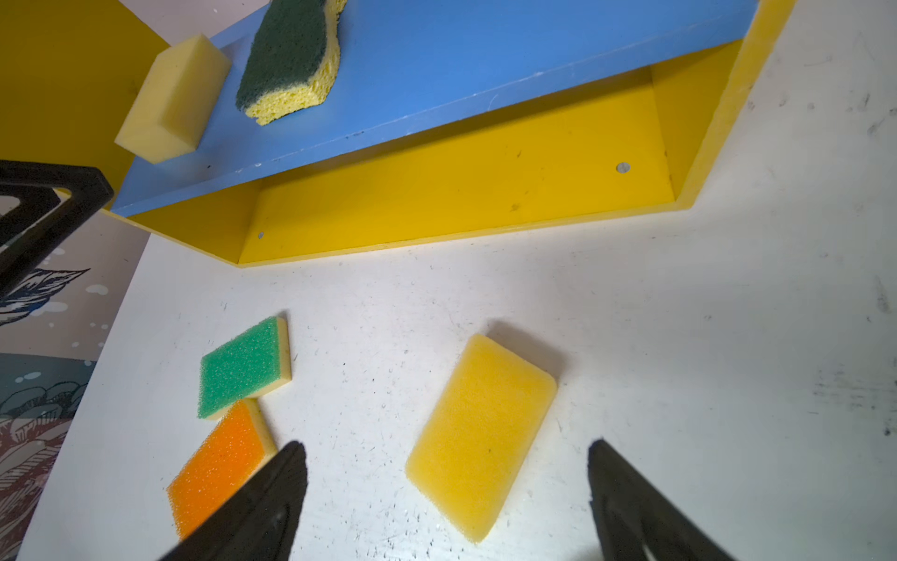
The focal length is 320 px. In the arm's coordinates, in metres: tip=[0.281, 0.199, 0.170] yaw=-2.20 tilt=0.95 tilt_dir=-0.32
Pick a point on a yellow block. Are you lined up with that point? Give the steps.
Yellow block: pixel (471, 449)
Spot straight below the gripper: (525, 437)
Offset right in the picture ≈ -0.038 m
Offset up in the picture ≈ -0.007 m
Picture right, in the arm's axes = (cos(yaw), sin(yaw)) = (cos(-2.20), sin(-2.20)) = (-0.589, -0.808)
Picture up, in the arm's axes = (-sin(yaw), cos(yaw)) = (0.808, -0.589)
Move = offset right × picture right + offset up × picture up = -0.038 × (-0.589, -0.808) + (-0.007) × (0.808, -0.589) = (0.017, 0.035) m
New position = tip + move = (0.281, 0.199) + (0.017, 0.035) = (0.298, 0.234) m
Length of the move = √(0.017² + 0.035²) = 0.039 m
Lined up (within 0.02 m)? 0.039 ≥ 0.02, so no
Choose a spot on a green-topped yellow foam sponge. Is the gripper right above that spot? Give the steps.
Green-topped yellow foam sponge: pixel (244, 369)
Spot straight below the gripper: (525, 437)
Offset right in the picture ≈ -0.293 m
Offset up in the picture ≈ 0.061 m
Picture right, in the arm's axes = (cos(yaw), sin(yaw)) = (cos(-2.20), sin(-2.20)) = (-0.589, -0.808)
Picture up, in the arm's axes = (-sin(yaw), cos(yaw)) = (0.808, -0.589)
Move = offset right × picture right + offset up × picture up = -0.293 × (-0.589, -0.808) + 0.061 × (0.808, -0.589) = (0.222, 0.201) m
New position = tip + move = (0.281, 0.199) + (0.222, 0.201) = (0.503, 0.400) m
Length of the move = √(0.222² + 0.201²) = 0.299 m
Lined up (within 0.02 m)? 0.299 ≥ 0.02, so no
